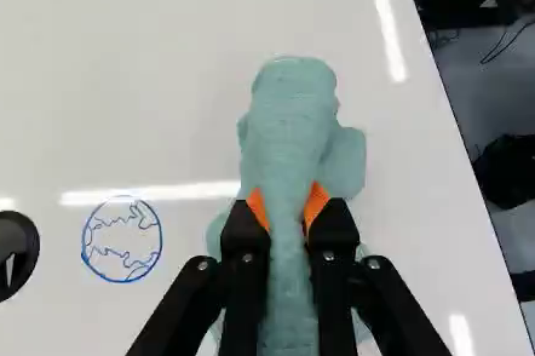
For the round blue drawing, the width is 80 millimeters.
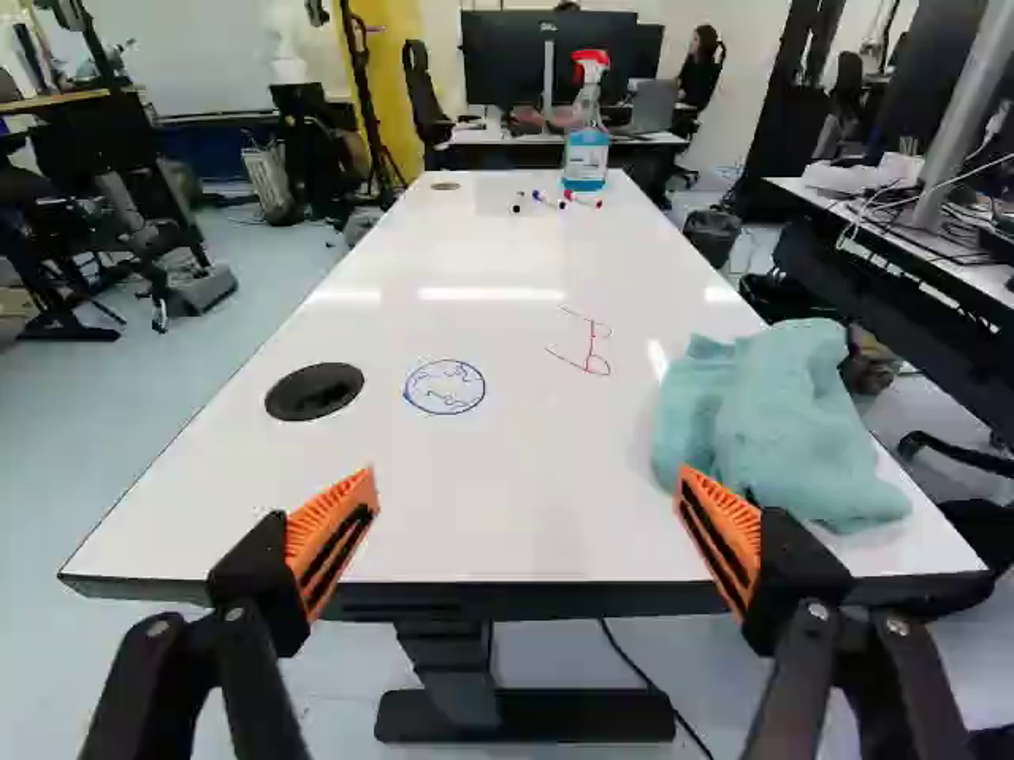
For the blue scribbled circle, the width is 80 millimeters.
